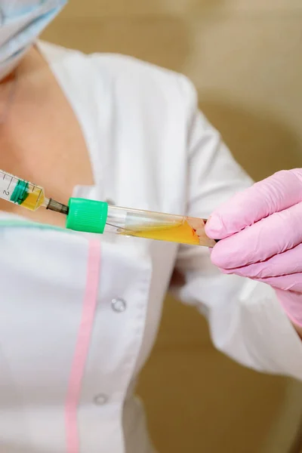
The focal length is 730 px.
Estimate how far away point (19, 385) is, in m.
0.490
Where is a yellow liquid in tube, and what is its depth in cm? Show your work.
Location: (174, 233)
Edges: (121, 231), (212, 241)
Span in pixels = sqrt((212 - 121)^2 + (241 - 231)^2) = 92 px
Real span: about 5.1 cm
Depth = focal length * real span / span in pixels = 730 * 5.1 / 92 = 40.5 cm
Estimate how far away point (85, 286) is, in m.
0.479
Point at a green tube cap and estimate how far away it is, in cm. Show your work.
Location: (87, 215)
Edges: (68, 213), (106, 218)
Span in pixels = sqrt((106 - 68)^2 + (218 - 213)^2) = 38 px
Real span: about 2.1 cm
Depth = focal length * real span / span in pixels = 730 * 2.1 / 38 = 40.3 cm
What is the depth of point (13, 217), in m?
0.453
